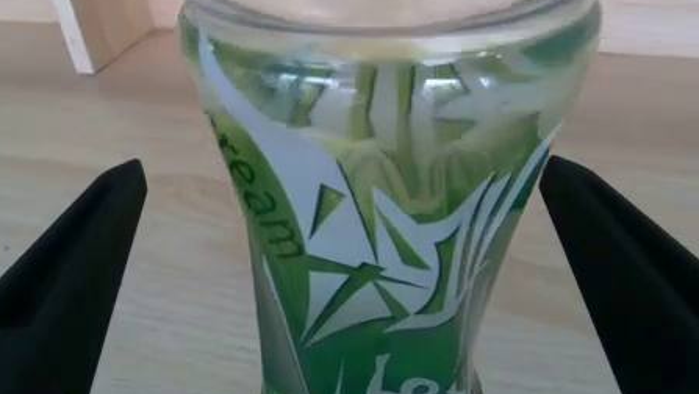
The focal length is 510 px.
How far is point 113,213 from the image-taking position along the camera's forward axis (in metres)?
0.099

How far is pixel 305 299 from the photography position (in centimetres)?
9.4

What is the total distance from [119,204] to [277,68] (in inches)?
2.21

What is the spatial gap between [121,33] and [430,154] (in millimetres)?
460

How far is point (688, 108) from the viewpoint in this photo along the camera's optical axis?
0.351 m

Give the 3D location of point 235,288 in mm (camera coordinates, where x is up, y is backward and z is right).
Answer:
(-43, -241, -54)

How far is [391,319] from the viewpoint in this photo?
0.095m

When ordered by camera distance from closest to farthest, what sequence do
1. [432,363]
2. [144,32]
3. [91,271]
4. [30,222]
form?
[91,271] → [432,363] → [30,222] → [144,32]

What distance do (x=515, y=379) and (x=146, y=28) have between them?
17.48 inches

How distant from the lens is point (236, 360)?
212 millimetres

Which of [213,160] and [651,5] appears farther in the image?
[651,5]

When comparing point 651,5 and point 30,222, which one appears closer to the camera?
point 30,222

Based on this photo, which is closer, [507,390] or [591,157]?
[507,390]

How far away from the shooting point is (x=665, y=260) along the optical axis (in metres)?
0.093

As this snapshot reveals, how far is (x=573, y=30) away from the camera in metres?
0.389

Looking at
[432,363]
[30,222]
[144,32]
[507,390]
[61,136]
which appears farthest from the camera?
[144,32]

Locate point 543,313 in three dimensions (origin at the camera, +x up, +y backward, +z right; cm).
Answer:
(-5.1, -23.2, 8.3)

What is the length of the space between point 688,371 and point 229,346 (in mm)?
175

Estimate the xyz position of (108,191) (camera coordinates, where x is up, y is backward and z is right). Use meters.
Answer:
(0.001, -0.104, -0.050)

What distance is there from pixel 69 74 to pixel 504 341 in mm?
399

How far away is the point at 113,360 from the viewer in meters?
0.212

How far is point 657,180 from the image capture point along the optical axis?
30.0cm

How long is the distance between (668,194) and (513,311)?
0.414 feet
